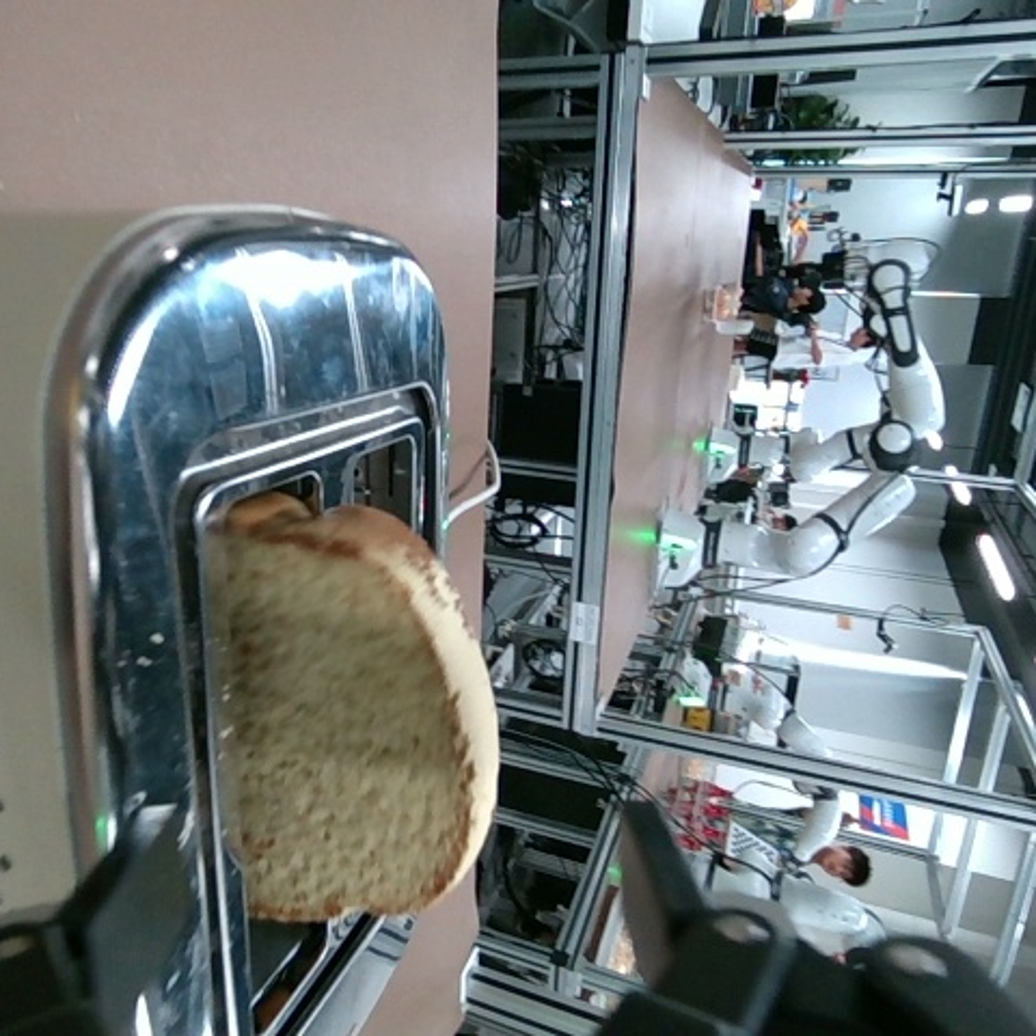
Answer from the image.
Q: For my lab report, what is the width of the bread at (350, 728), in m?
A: My estimate is 0.059 metres.
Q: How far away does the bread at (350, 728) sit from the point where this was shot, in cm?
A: 18.3 centimetres.
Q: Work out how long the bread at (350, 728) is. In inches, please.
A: About 3.8 inches.
